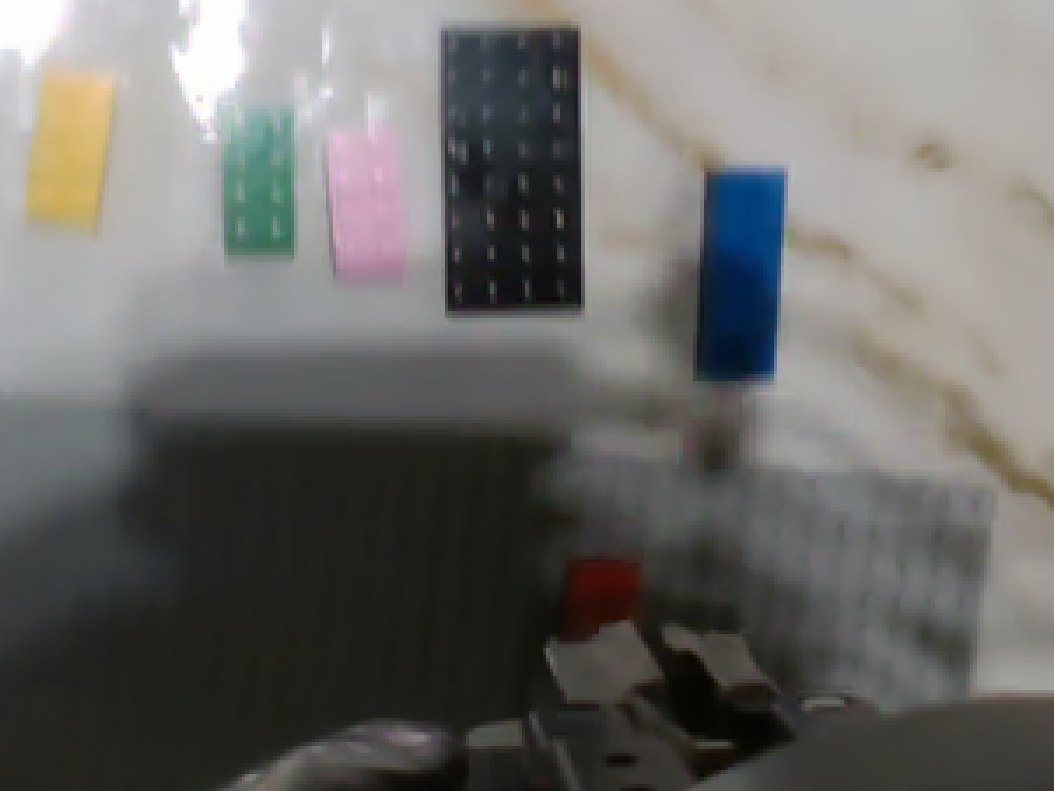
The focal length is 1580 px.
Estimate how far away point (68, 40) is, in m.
0.35
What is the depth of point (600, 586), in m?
0.37
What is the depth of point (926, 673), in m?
0.38
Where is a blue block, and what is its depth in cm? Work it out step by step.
Position in the image: (740, 288)
Opposite edges: (735, 378), (747, 168)
Apparent size = √((747 − 735)² + (378 − 168)²) = 210 px
True size ≈ 4.9 cm
Depth = focal length × true size / apparent size = 1580 × 4.9 / 210 = 36.9 cm
